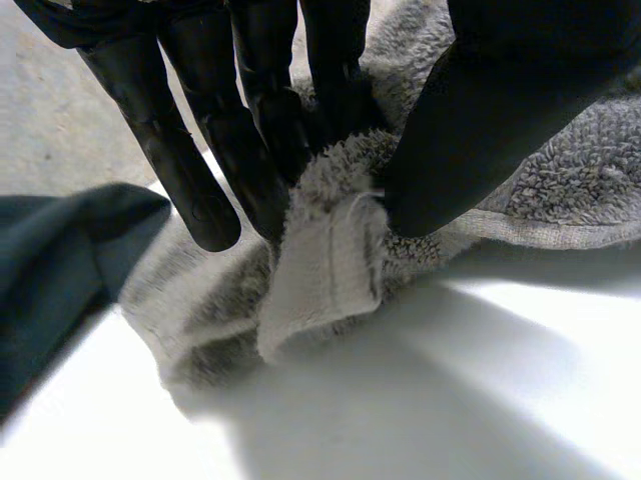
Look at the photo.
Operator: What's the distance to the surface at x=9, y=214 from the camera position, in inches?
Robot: Approx. 9.3 in
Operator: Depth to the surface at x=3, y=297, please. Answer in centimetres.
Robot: Approx. 19.1 cm
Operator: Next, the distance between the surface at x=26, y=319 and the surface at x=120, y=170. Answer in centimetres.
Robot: Approx. 42.0 cm
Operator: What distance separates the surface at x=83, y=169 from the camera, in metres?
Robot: Approx. 0.543 m
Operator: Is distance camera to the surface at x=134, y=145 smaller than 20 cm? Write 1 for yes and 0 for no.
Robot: 0
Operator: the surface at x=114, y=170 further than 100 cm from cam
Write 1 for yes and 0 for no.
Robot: 0
